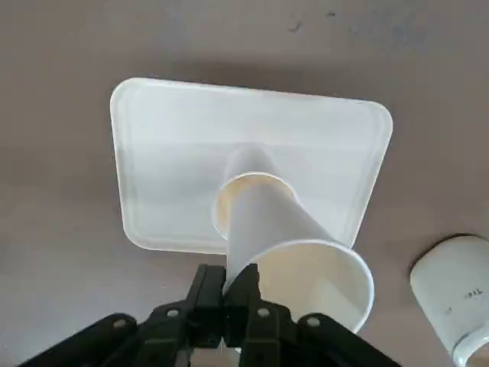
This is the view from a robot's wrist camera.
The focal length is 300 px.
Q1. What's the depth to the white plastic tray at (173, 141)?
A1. Somewhere near 33.0 cm.

